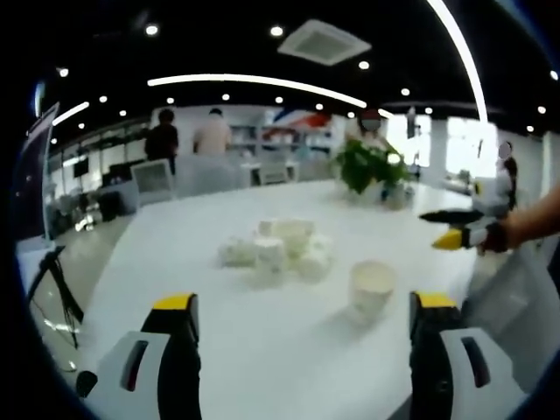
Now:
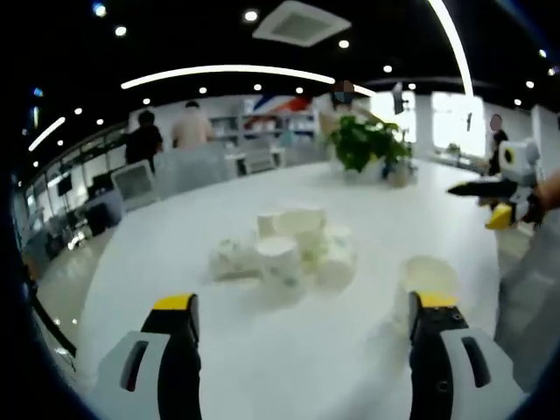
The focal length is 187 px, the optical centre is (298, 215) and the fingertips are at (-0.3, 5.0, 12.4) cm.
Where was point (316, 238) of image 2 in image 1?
[301, 242]
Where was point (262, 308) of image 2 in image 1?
[252, 288]
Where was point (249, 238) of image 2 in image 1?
[251, 236]
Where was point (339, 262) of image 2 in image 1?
[314, 261]
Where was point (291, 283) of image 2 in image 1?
[276, 270]
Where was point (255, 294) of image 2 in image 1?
[250, 277]
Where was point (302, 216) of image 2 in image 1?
[294, 224]
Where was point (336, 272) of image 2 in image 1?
[311, 268]
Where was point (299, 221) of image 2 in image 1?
[291, 228]
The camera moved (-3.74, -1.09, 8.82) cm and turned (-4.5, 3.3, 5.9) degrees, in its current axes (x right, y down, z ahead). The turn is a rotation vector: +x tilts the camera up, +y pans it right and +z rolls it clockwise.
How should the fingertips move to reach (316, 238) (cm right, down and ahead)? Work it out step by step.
Match in image 1: (301, 242)
Lens distortion: small
Corrected for the turn = (301, 242) rotated by (4.5, -3.3, -5.9) degrees = (292, 227)
Disparity in x = 292 - 316 = -24 px
Pixels from centre = 292 - 298 = -6 px
Depth = (focal length × move right - pixels from centre × move ahead) / disparity = (187 × (-3.74) - (-6) × 8.82) / (-24) = (-699.38 - (-52.92)) / (-24) = -646.46 / (-24) = 26.9 cm
Right of the camera = (x - centre x) × depth / focal length = (316 - 298) × 26.9 / 187 = 2.6 cm
Down from the camera = (y - centre y) × depth / focal length = (238 - 215) × 26.9 / 187 = 3.3 cm
From the fingertips = (right, down, depth) - fingertips = (2.6, 3.3, 26.9) - (-0.3, 5.0, 12.4) = (2.9, -1.7, 14.5) cm
Is that point where the fingertips would close? no
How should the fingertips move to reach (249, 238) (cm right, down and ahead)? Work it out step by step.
Match in image 1: (251, 236)
Lens distortion: small
Corrected for the turn = (251, 236) rotated by (4.5, -3.3, -5.9) degrees = (241, 227)
Disparity in y = 227 - 238 = -11 px
Pixels from centre = 227 - 215 = 12 px
Depth = (focal length × move down - pixels from centre × move ahead) / disparity = (187 × (-1.09) - 12 × 8.82) / (-11) = (-203.83 - 105.84) / (-11) = -309.67 / (-11) = 28.2 cm
Right of the camera ≈ -7.6 cm
Down from the camera ≈ 3.5 cm
From the fingertips = (right, down, depth) - fingertips = (-7.6, 3.5, 28.2) - (-0.3, 5.0, 12.4) = (-7.3, -1.5, 15.8) cm
Is that point where the fingertips would close? no
